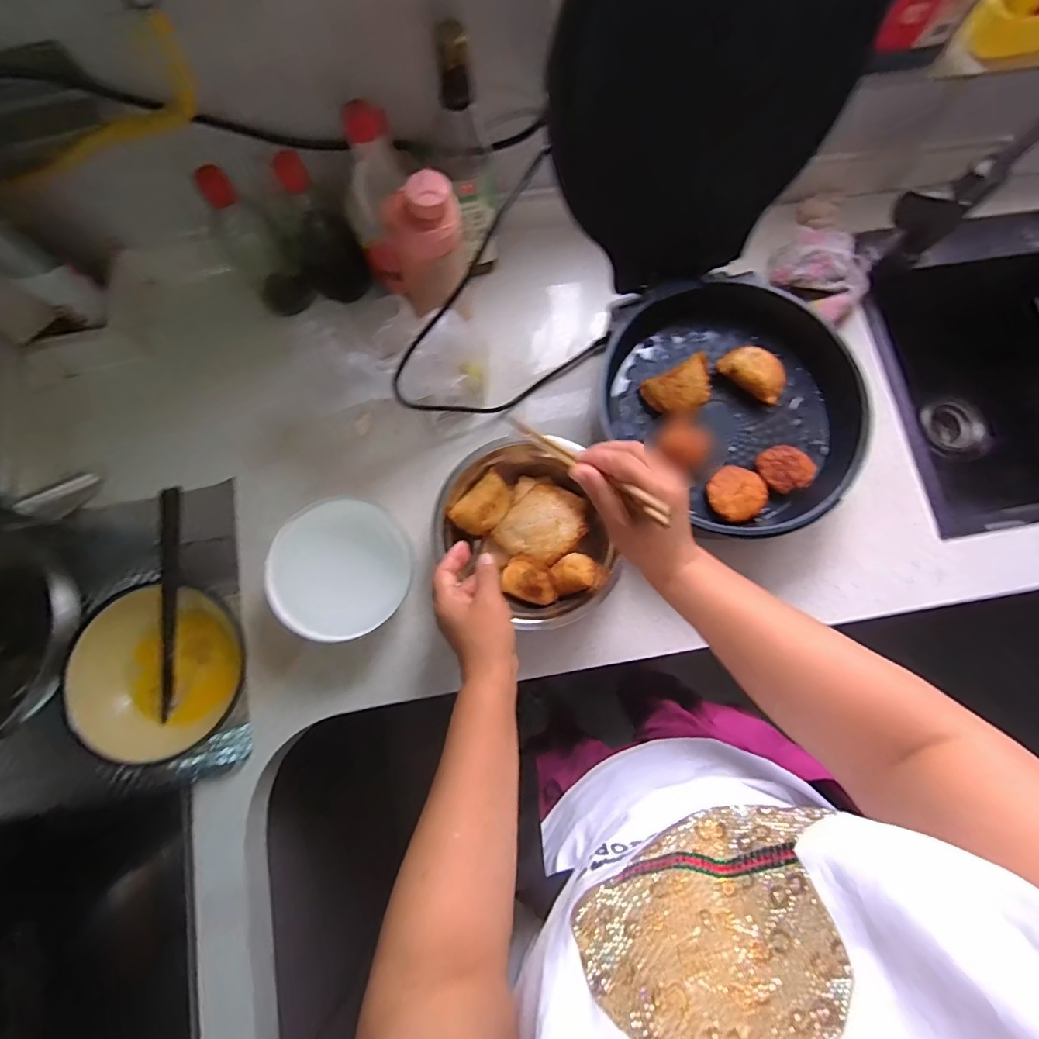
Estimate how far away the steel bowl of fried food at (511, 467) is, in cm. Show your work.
Opposite edges: (519, 437), (519, 631)
True size ≈ 22.6 cm
Size in pixels = 631 − 437 = 194 px
Focal length ≈ 480 px
Distance from the camera = focal length × true size / size in pixels = 480 × 22.6 / 194 = 55.9 cm
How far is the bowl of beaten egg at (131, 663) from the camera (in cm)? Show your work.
Opposite edges: (152, 582), (152, 764)
True size ≈ 20.1 cm
Size in pixels = 764 − 582 = 182 px
Distance from the camera = focal length × true size / size in pixels = 480 × 20.1 / 182 = 53.0 cm
